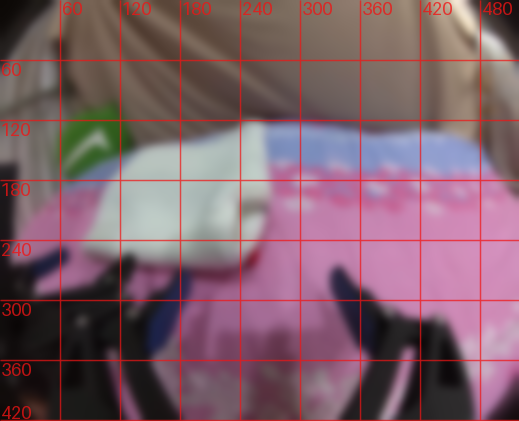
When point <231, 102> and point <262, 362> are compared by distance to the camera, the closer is point <262, 362>.
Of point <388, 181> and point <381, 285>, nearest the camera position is point <381, 285>.
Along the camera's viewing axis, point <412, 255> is 0.159 metres out.
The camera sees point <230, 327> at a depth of 0.139 metres.
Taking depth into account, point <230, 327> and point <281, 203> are 0.161 metres apart.
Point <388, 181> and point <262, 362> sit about 0.310 metres from each other.
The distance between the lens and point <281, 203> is 0.251 metres.
